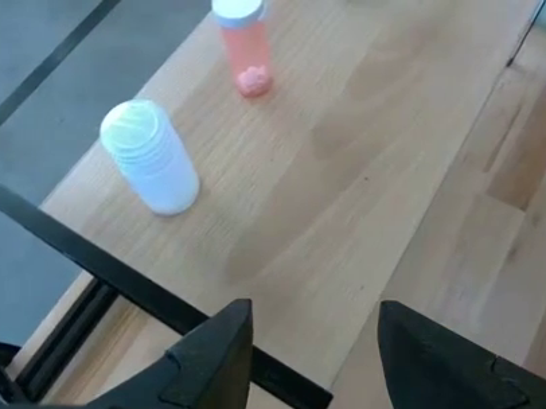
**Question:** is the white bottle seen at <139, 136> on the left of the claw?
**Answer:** Yes.

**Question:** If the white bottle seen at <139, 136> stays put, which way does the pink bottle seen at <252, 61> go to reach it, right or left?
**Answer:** Left.

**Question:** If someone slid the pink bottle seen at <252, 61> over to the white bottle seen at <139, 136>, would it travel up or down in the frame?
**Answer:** Down.

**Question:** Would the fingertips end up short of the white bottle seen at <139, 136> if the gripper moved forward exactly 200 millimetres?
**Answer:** No.

